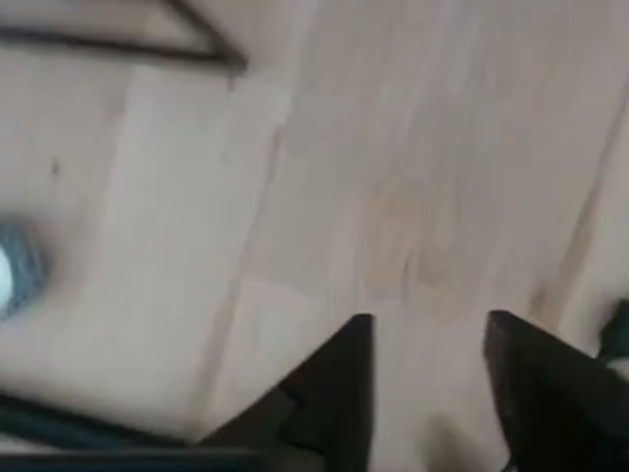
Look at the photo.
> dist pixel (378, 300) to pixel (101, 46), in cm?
22.2cm
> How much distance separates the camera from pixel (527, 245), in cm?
32.3cm
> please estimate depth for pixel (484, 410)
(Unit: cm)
34.6cm
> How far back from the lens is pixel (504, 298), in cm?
33.1cm
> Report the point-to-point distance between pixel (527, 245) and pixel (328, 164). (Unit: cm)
13.2cm
